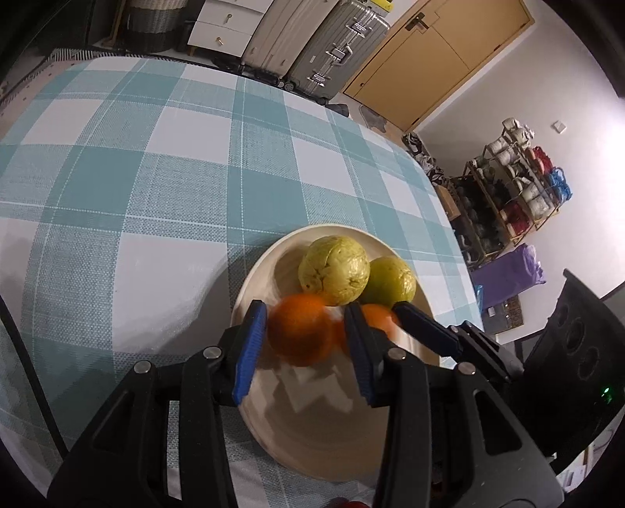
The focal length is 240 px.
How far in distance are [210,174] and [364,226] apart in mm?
165

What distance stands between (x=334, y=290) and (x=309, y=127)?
0.780 feet

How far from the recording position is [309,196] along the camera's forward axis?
23.3 centimetres

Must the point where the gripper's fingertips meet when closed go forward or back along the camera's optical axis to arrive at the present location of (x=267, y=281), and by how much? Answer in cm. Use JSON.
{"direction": "forward", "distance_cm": 2.4}

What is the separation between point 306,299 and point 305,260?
0.03 m

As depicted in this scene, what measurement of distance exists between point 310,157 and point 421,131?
8.094ft

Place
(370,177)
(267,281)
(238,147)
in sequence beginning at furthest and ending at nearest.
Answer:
(370,177) → (238,147) → (267,281)

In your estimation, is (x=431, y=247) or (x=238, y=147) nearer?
(x=238, y=147)

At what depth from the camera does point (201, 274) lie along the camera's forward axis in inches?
5.71

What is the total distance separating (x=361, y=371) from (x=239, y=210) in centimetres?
14.6

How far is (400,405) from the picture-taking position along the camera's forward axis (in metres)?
0.05

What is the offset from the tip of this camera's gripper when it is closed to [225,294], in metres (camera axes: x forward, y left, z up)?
(0.018, 0.052, 0.002)

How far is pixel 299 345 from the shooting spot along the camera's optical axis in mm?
119

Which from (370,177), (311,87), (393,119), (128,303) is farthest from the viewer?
(393,119)

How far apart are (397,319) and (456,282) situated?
26.4 cm

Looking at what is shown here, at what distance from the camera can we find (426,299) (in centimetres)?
21.4

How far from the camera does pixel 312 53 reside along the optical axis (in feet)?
3.47

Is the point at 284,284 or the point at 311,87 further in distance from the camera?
the point at 311,87

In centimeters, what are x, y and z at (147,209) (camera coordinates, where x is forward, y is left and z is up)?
(14.0, 11.1, 2.4)

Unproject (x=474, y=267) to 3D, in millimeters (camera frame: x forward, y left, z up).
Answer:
(1365, -1162, -157)

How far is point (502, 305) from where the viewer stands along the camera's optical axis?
118.2 centimetres

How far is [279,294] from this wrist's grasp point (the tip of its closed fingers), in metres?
0.04

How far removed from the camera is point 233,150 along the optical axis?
207mm

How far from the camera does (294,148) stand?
0.26m

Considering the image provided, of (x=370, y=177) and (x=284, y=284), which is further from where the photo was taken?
(x=370, y=177)

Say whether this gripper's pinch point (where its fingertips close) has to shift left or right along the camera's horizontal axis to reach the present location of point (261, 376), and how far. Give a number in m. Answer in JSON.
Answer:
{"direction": "left", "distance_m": 0.027}

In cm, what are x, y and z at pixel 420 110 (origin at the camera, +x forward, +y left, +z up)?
(195.2, -114.4, 134.3)
